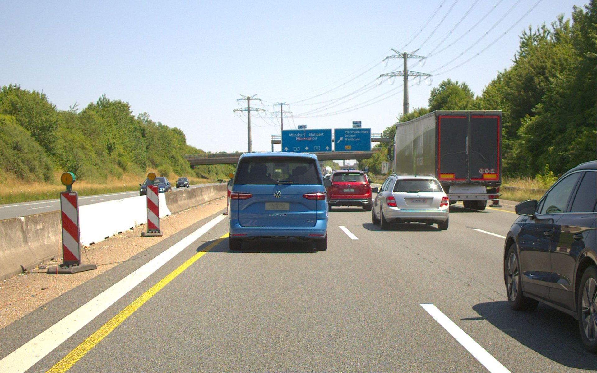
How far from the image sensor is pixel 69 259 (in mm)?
15563

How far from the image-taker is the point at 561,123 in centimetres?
6902

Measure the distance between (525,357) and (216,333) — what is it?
2861 millimetres

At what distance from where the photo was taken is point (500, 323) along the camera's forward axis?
35.4ft

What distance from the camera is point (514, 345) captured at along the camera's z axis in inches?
367

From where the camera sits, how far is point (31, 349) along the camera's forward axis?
8950 millimetres

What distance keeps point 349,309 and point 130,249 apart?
9.69m

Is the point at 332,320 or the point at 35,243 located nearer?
the point at 332,320

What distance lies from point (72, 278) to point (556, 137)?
2266 inches

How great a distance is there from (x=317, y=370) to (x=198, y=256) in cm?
1101

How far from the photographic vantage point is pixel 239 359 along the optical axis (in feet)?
28.1

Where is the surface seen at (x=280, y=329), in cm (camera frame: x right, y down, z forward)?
(-16, 141, 1035)

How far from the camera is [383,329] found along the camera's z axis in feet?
33.9

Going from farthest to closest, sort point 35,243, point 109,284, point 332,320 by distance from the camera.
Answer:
point 35,243, point 109,284, point 332,320

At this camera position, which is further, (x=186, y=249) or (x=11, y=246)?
(x=186, y=249)

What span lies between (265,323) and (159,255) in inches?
331

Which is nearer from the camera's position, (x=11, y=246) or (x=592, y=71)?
(x=11, y=246)

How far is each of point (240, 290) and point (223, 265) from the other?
3573mm

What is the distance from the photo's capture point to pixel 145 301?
12.3m

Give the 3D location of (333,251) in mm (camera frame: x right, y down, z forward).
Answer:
(702, 1293, 20017)

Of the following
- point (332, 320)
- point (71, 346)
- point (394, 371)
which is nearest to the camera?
point (394, 371)

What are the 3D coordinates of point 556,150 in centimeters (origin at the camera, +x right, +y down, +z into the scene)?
(1689, -207, 6928)

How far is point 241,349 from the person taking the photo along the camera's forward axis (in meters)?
9.18
